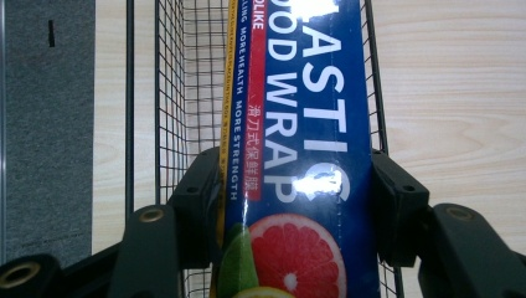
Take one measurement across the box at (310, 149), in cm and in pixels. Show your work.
True span ≈ 4.7 cm
Edges: (221, 149), (370, 149)
Span in the image = 370 − 221 = 149 px
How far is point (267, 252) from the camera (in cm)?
7.5
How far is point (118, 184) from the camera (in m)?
0.242
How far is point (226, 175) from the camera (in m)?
0.083
